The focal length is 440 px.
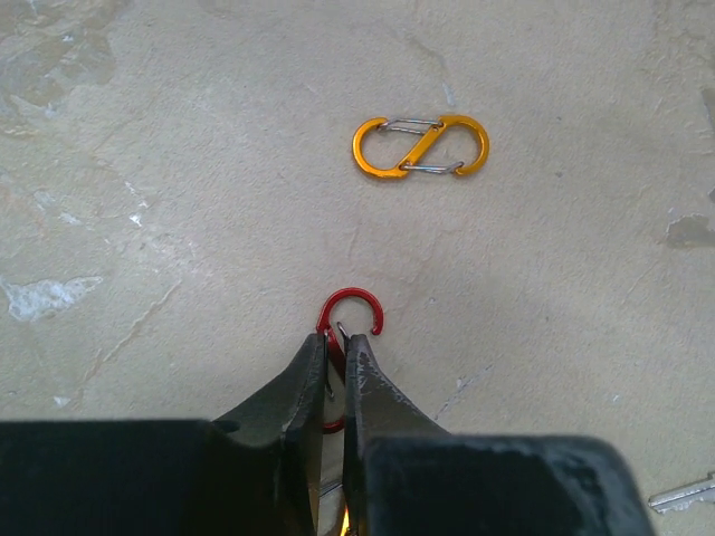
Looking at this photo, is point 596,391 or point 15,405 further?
point 596,391

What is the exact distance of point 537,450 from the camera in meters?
0.032

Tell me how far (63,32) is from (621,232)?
219 millimetres

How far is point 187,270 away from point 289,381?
71 millimetres

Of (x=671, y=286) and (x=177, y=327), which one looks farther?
(x=671, y=286)

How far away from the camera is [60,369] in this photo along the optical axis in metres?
0.142

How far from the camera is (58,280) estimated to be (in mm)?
143

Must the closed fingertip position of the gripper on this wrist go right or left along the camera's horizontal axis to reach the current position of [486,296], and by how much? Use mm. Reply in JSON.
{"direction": "right", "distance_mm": 55}

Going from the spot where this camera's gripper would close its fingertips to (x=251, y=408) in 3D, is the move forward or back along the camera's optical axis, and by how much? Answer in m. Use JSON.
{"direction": "back", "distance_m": 0.065}

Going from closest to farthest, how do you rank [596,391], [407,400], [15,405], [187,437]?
[187,437] < [407,400] < [15,405] < [596,391]

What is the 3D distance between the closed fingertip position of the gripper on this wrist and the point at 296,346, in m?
0.016

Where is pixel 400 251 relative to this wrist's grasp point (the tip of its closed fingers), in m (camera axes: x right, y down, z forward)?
(0.022, -0.032, 0.012)

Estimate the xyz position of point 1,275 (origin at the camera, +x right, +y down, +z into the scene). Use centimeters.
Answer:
(-11.9, 0.1, 14.1)

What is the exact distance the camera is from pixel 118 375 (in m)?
0.144

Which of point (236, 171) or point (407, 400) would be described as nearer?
point (407, 400)

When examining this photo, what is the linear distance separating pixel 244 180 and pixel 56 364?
8.7cm

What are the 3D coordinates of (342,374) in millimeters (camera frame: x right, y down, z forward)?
(-5, 25, 104)

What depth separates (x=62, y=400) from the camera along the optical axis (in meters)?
0.141

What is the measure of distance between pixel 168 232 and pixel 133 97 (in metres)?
0.049

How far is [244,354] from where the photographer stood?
0.492ft

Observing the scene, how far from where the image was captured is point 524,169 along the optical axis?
0.169 m

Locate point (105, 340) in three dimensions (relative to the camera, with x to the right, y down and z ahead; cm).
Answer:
(-8.6, 2.3, 14.4)

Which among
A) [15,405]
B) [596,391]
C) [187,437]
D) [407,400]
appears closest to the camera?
[187,437]

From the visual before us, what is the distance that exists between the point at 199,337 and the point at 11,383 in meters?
0.060

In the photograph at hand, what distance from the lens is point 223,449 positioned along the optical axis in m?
0.039

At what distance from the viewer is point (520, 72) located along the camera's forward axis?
171 millimetres

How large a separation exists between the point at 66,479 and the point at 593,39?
0.713ft
